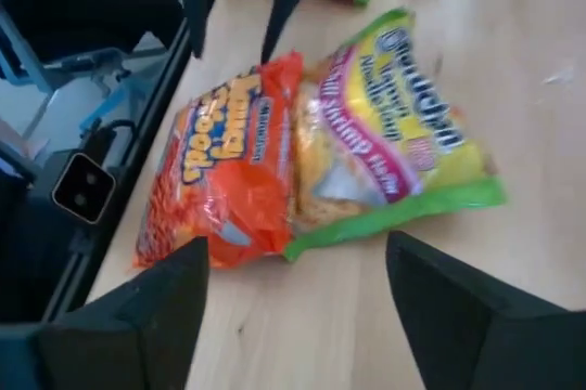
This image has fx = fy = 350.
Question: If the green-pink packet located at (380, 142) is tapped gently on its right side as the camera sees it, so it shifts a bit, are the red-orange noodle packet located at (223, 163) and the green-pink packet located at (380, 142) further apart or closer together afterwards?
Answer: Closer together.

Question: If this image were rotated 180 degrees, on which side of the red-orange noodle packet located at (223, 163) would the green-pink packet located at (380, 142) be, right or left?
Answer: Left.

